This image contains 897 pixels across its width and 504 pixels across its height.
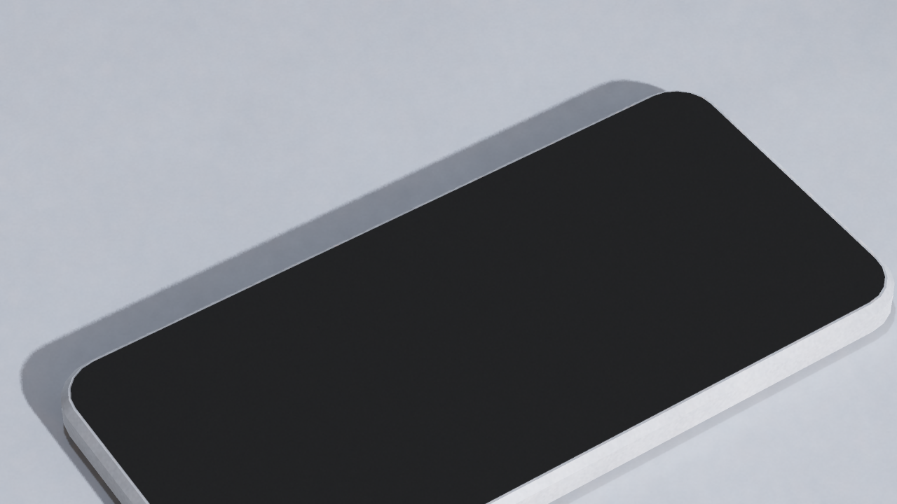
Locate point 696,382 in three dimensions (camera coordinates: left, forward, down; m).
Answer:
(-0.046, 0.562, 0.024)

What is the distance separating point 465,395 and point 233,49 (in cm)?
11.5

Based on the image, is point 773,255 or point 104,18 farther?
point 104,18

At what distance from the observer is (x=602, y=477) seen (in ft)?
1.83

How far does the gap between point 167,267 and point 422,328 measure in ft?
0.18

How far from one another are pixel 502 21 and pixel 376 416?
121 mm

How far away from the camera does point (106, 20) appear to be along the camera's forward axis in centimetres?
64.4

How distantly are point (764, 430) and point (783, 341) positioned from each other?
1.7cm

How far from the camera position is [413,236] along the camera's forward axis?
588 mm

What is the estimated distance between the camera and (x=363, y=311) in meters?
0.57

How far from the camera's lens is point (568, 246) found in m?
0.59

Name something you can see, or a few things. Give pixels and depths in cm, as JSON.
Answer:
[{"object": "phone", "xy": [495, 331], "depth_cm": 57.1}]

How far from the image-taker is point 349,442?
0.55 metres

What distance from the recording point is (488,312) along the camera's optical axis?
57.4 cm

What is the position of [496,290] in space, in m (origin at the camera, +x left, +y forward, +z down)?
(-0.009, 0.578, 0.007)

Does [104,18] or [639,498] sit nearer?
[639,498]

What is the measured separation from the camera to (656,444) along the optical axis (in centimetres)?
56.0

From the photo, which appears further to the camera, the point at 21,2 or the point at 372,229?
the point at 21,2
